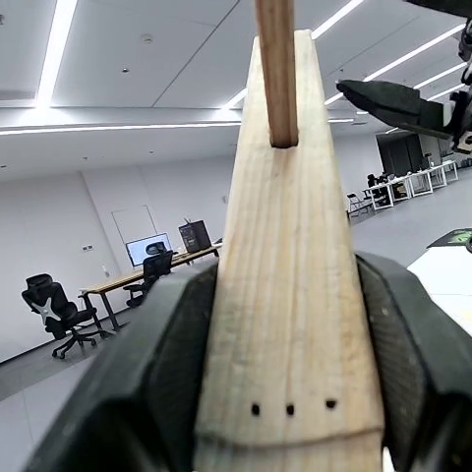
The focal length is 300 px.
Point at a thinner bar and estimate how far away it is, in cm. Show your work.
Position in the image: (276, 69)
Edge pixels: (263, 74), (295, 73)
Apparent size = sqrt((295 - 263)^2 + (74 - 73)^2) = 32 px
Actual size ≈ 1.0 cm
Distance = focal length * actual size / apparent size = 300 * 1.0 / 32 = 9.4 cm
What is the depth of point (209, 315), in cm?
8.4
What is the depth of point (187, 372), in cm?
7.0
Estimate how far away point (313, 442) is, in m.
0.065
